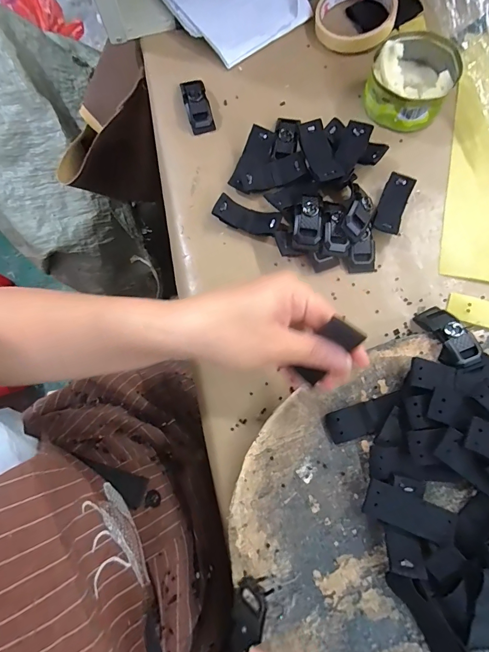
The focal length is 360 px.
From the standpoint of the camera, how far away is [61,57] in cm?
76.1

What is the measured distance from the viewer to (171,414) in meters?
0.407

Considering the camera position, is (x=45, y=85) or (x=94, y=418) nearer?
(x=94, y=418)

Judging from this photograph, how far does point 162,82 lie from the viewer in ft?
1.356

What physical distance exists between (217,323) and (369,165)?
258mm

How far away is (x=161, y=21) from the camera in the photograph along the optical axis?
433mm

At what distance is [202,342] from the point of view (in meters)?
0.225

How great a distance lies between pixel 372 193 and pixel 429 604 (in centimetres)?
35.0

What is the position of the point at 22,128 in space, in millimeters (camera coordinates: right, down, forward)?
(-448, -399, 730)

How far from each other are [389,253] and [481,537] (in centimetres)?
24.3

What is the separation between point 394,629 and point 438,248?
1.048 feet

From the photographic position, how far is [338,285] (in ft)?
1.125

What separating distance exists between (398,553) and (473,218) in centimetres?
31.2

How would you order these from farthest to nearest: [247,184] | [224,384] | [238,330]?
1. [247,184]
2. [224,384]
3. [238,330]

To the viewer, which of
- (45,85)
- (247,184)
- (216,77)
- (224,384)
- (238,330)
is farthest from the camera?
(45,85)

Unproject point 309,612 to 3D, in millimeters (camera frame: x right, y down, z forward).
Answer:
(48, 211, 266)

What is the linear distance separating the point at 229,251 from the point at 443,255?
8.22 inches

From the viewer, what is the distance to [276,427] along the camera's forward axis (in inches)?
11.77

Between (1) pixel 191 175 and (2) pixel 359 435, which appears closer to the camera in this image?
(2) pixel 359 435

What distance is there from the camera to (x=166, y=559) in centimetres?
31.4

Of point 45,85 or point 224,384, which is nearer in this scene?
point 224,384

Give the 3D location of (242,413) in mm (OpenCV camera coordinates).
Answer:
(-1, 77, 317)

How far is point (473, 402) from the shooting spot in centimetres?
26.9
